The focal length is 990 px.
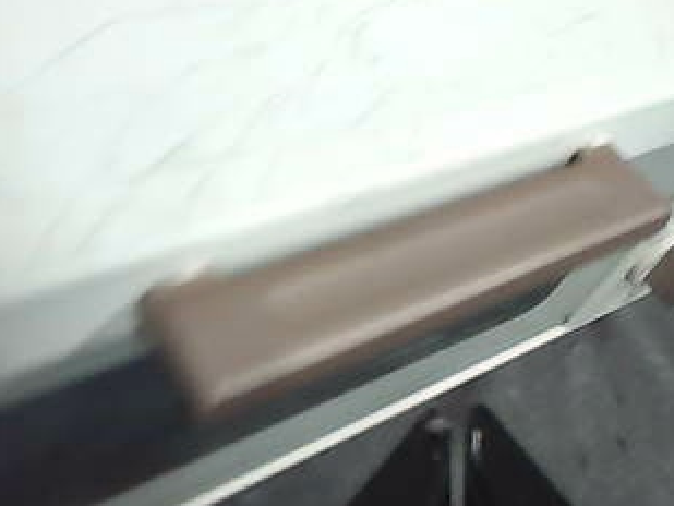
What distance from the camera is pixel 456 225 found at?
0.229 metres

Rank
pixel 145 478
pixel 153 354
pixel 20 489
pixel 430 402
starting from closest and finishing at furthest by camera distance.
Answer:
1. pixel 153 354
2. pixel 20 489
3. pixel 145 478
4. pixel 430 402

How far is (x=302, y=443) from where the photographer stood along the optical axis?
0.363 meters

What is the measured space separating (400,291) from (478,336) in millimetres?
169

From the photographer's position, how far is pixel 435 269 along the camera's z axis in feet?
0.719

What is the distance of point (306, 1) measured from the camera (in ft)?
0.779

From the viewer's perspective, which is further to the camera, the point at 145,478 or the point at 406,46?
the point at 145,478

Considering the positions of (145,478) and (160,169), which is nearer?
(160,169)

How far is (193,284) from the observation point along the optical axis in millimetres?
201

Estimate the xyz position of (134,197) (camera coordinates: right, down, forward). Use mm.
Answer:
(-38, -11, 192)

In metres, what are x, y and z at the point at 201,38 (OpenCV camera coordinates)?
(-0.029, -0.047, 0.220)

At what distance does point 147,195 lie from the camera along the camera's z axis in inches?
7.61

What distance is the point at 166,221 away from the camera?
19.1 centimetres

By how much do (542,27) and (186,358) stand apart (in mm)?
133

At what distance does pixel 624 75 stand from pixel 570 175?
3.4 centimetres

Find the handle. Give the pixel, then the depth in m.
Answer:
[402,284], 0.214 m

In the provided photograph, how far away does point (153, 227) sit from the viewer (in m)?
0.190

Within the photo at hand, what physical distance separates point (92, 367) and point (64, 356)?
0.041 feet
